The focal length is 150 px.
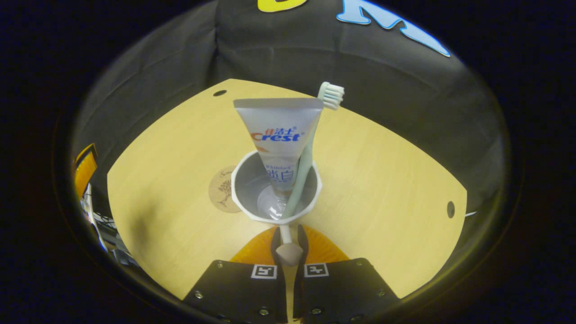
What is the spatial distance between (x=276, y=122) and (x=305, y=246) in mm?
104

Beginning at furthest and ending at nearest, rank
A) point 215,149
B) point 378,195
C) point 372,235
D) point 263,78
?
1. point 263,78
2. point 215,149
3. point 378,195
4. point 372,235

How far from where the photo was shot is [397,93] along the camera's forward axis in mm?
276

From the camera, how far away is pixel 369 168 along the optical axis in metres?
0.27

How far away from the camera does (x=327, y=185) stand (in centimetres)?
24.9

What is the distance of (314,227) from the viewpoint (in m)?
0.21

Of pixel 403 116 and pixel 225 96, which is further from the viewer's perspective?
pixel 225 96

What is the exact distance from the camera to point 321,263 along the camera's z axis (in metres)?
0.07

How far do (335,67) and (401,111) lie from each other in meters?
0.26

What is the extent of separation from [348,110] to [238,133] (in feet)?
1.06

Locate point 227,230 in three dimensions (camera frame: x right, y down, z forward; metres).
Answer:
(-0.102, 0.123, 0.203)

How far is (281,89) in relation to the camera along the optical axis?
0.46 metres

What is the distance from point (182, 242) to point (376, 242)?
35.2 cm

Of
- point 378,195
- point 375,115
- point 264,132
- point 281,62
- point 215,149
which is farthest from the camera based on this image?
point 281,62

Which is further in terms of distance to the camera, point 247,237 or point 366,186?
point 366,186

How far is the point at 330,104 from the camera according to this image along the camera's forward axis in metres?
0.10

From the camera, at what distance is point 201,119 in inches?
14.55

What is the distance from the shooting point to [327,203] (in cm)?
22.9

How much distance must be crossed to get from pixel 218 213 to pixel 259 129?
0.698 feet

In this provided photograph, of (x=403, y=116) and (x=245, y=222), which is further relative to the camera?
(x=403, y=116)

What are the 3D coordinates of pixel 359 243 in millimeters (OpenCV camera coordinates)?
(115, 144, 183)

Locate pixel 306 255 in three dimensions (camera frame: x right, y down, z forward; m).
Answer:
(0.012, 0.071, 0.082)

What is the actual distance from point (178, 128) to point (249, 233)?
16.71 inches
